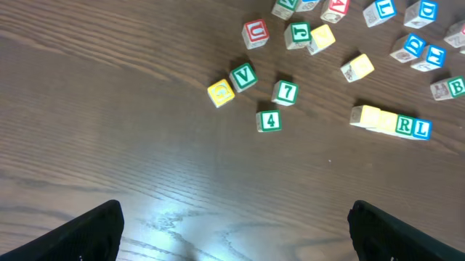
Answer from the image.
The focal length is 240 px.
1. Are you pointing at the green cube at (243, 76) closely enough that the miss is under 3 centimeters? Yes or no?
Yes.
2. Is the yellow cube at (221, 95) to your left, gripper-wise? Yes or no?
Yes.
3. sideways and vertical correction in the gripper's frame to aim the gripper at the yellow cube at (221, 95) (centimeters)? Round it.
2 centimeters to the left and 3 centimeters down.
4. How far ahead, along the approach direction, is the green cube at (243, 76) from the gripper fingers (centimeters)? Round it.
27 centimeters.
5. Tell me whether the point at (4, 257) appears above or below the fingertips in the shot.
Below.
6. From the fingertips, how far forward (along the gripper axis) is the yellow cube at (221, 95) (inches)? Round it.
10 inches.
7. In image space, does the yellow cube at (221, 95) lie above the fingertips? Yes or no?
Yes.
